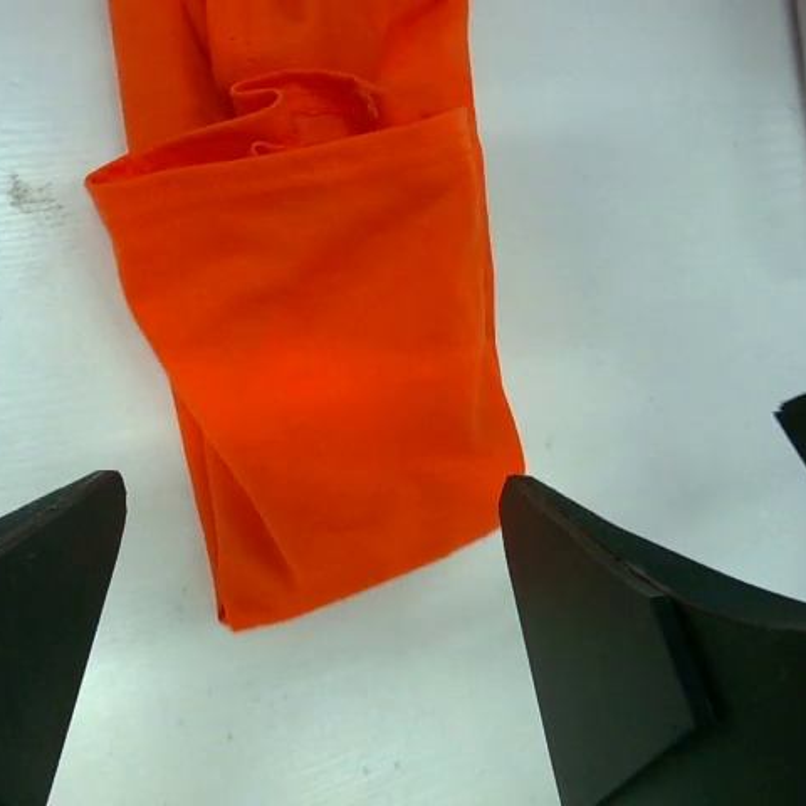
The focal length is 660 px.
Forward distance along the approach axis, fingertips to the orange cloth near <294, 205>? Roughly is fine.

5 inches or so.

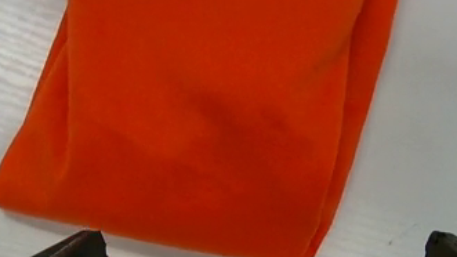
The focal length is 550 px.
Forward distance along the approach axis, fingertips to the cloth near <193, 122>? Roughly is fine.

3 inches or so.

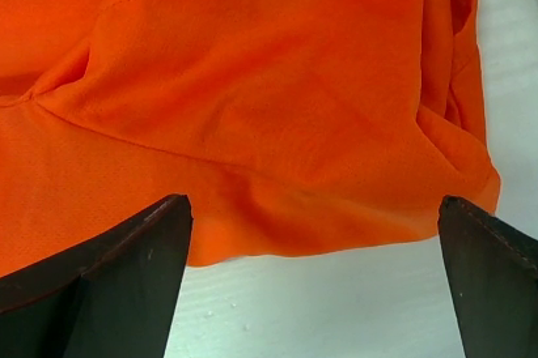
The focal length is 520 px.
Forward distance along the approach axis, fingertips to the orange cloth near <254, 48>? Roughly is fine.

3 inches or so.

